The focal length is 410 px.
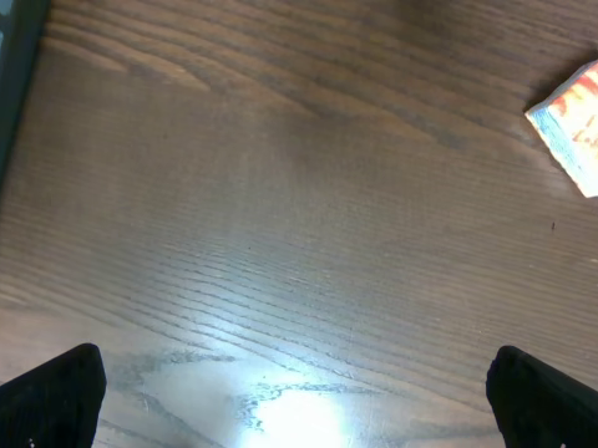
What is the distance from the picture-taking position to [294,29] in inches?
11.04

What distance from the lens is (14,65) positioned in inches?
10.17

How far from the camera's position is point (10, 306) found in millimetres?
297

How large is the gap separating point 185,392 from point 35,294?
5.26 inches

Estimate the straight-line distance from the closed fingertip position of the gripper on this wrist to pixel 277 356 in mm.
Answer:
212

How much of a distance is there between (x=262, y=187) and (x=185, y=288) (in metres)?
0.093

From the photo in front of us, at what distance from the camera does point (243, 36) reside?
0.281 meters

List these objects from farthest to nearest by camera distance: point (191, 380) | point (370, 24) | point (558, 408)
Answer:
1. point (191, 380)
2. point (370, 24)
3. point (558, 408)

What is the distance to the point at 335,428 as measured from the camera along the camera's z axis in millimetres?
301

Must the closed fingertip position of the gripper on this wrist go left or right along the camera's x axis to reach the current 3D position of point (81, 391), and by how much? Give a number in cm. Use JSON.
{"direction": "left", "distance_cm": 4.5}

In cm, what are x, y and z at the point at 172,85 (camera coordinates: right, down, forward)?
(-8.9, -9.8, 28.4)

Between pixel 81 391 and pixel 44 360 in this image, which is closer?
pixel 81 391

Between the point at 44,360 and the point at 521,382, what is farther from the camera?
the point at 44,360

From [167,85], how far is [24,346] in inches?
8.79

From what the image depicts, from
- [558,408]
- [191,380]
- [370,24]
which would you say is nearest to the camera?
[558,408]

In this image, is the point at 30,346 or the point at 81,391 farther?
the point at 30,346

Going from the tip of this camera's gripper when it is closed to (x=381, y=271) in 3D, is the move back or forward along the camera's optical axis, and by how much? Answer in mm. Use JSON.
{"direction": "forward", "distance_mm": 197}

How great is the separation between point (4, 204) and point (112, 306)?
10.9cm

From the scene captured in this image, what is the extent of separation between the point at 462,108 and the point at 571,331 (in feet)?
0.588

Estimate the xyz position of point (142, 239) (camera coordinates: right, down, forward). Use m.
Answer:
(-0.114, 0.011, 0.292)

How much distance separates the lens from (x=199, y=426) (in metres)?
0.302

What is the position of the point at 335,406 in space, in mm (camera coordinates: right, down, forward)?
(27, 136, 299)

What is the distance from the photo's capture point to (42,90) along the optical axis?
0.285 m

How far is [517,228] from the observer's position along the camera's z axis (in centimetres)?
28.8

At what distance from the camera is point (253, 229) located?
291 mm

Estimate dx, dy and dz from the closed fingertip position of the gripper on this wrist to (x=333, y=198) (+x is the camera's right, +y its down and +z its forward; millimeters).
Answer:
(26, -52, 193)

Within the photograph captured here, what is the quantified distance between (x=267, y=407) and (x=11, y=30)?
0.304m
